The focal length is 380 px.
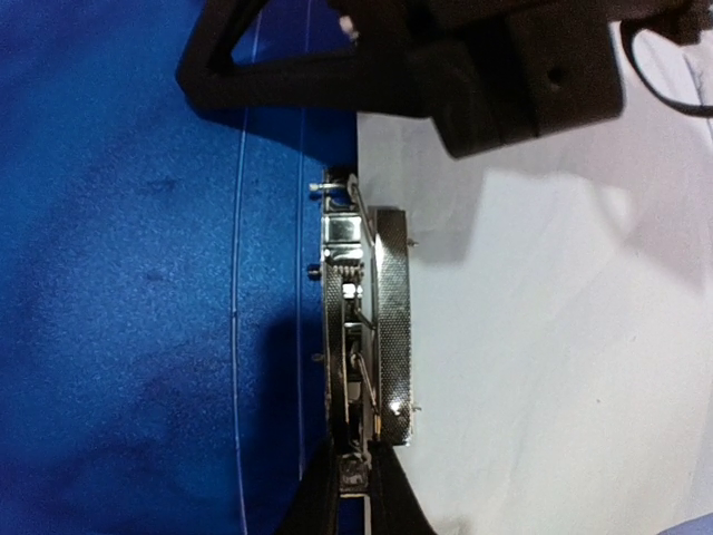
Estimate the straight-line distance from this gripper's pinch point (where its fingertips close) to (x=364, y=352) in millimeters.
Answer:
29

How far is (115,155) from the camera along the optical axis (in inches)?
4.10

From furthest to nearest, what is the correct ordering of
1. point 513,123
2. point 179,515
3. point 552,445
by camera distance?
point 552,445
point 179,515
point 513,123

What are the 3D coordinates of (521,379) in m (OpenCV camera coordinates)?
(0.057, 0.040, 0.116)

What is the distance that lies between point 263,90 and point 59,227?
7.9 centimetres

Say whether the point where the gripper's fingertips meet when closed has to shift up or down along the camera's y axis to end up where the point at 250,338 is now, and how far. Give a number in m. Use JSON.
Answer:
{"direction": "up", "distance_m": 0.031}

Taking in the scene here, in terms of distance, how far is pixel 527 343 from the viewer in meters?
0.119

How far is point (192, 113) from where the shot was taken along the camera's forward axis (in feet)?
0.364

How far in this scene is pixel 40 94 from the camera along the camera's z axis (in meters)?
0.100

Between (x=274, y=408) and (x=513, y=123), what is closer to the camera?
(x=513, y=123)

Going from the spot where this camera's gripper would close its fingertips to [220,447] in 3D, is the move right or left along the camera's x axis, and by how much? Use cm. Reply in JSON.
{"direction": "left", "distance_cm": 3.9}

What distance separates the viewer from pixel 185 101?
0.364ft

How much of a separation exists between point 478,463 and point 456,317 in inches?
1.98

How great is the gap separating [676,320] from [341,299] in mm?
163

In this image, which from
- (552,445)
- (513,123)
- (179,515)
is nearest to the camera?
(513,123)

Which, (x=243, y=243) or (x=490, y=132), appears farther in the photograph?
(x=243, y=243)

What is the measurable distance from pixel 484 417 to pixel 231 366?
0.081 meters

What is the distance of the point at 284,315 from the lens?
0.107 m

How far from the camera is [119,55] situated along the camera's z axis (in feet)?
0.356

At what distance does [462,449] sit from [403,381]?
36mm

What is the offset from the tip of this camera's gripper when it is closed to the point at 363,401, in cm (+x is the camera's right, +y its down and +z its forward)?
(0.2, -1.5, 0.5)

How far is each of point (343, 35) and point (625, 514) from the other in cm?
24.1

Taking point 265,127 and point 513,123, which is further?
point 265,127

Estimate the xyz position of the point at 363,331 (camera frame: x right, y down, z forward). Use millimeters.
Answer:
(3, 19, 102)

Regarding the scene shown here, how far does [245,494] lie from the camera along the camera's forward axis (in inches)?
3.79

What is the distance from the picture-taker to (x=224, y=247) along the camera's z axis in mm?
107

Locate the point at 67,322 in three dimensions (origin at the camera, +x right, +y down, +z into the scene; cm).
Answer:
(-8.8, 1.9, 9.4)
